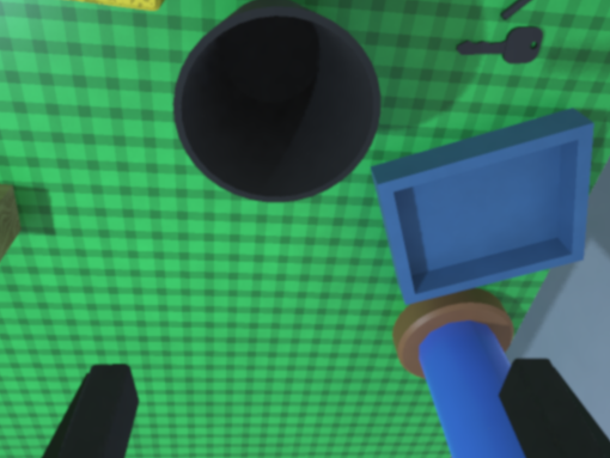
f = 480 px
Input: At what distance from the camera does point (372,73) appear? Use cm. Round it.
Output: I'd estimate 18 cm.
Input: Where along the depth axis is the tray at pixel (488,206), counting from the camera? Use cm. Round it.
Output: I'd estimate 32 cm.
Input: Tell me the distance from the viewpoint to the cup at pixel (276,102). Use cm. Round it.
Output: Somewhere near 26 cm.
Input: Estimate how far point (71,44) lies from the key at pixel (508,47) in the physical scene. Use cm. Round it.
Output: Somewhere around 23 cm.
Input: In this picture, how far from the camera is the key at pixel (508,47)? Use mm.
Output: 257 mm or so.
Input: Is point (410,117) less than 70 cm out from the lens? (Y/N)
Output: Y
